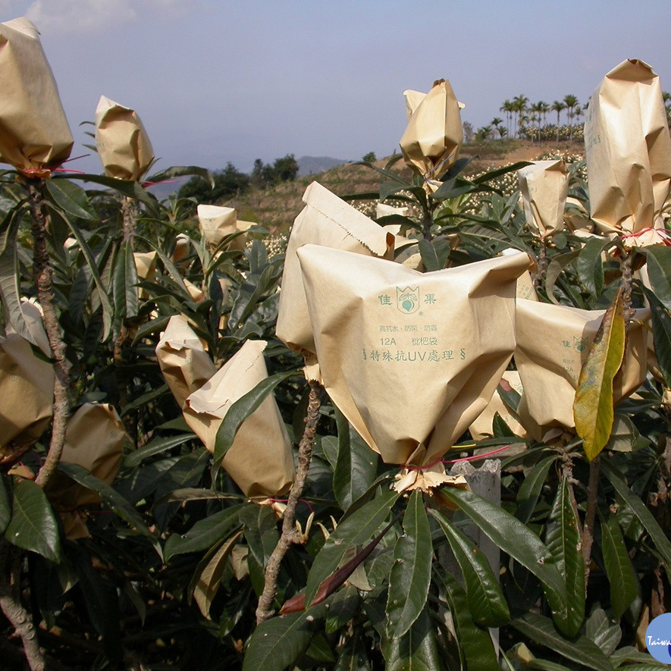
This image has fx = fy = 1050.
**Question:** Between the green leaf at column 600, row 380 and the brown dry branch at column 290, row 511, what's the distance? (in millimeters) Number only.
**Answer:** 399

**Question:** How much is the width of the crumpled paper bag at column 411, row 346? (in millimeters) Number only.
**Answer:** 236

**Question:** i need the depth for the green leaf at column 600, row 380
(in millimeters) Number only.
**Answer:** 1196

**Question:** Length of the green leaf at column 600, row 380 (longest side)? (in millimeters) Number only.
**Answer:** 195

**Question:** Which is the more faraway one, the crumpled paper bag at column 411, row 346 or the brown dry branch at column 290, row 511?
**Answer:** brown dry branch

